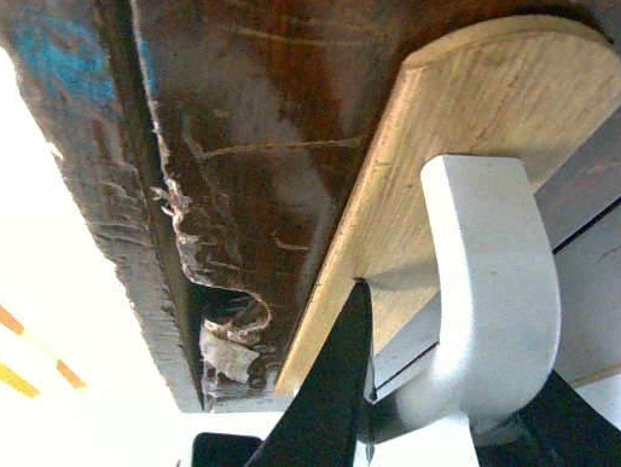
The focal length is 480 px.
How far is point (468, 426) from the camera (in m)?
0.066
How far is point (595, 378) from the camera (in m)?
0.252
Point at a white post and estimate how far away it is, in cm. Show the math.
Location: (492, 274)
Opposite edges: (463, 413), (506, 158)
Size in the image = sqrt((506 - 463)**2 + (413 - 158)**2) = 259 px
Physical size ~ 3.4 cm
Distance from the camera = focal length * physical size / size in the image = 480 * 3.4 / 259 = 6.3 cm
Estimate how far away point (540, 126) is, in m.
0.061
